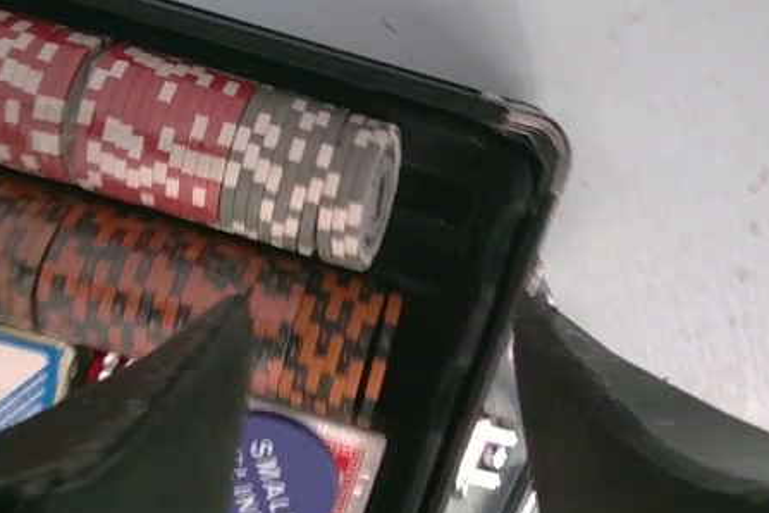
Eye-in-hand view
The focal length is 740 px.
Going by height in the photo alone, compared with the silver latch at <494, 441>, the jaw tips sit higher.
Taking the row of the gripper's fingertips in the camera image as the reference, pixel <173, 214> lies above it.
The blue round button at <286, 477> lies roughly 9.8 cm from the fingertips.
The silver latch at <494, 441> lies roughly 8.4 cm from the fingertips.
